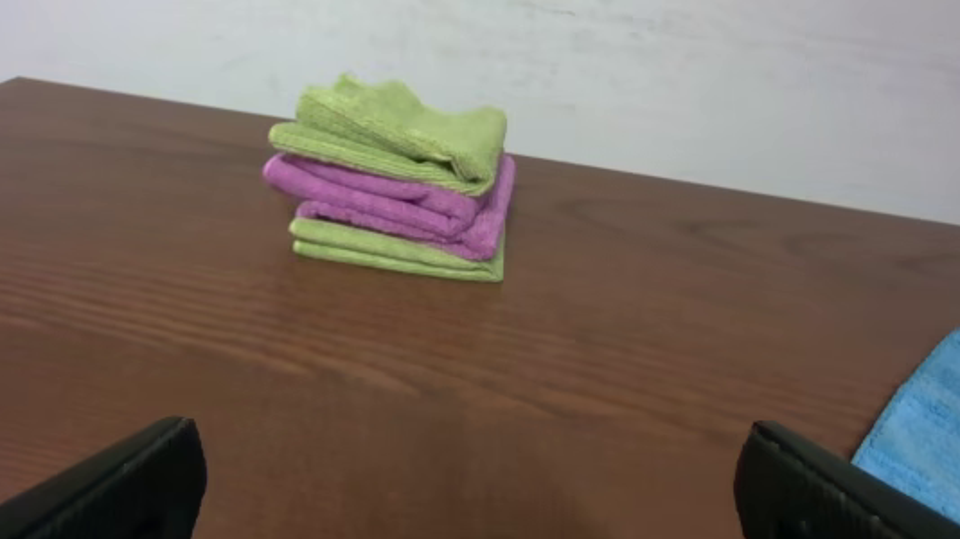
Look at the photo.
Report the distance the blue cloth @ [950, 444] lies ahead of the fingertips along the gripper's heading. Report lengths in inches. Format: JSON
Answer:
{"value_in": 7.2}
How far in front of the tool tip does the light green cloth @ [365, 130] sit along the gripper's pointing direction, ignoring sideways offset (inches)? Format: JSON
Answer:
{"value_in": 12.3}
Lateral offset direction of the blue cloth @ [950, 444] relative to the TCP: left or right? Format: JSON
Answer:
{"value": "right"}
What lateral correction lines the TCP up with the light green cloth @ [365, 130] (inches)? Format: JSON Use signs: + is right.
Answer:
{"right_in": -2.6}
